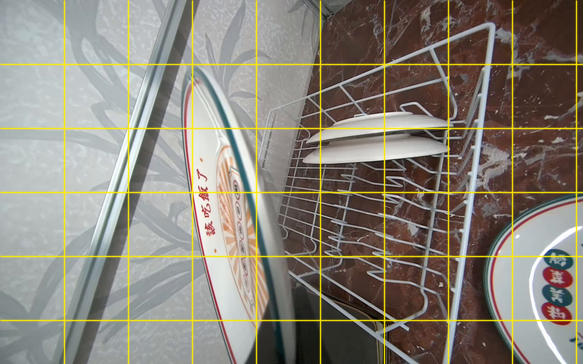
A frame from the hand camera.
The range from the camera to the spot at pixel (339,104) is 0.52m.
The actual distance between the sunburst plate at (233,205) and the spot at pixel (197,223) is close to 0.09m.
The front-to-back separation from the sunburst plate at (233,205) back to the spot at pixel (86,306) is 0.22m.
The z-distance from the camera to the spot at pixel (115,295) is 0.44m.
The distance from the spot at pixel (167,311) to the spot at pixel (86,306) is 0.16m.
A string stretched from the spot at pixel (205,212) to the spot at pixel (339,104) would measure 0.44m.
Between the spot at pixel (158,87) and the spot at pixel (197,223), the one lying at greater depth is the spot at pixel (158,87).
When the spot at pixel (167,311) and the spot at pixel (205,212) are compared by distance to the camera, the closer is the spot at pixel (205,212).
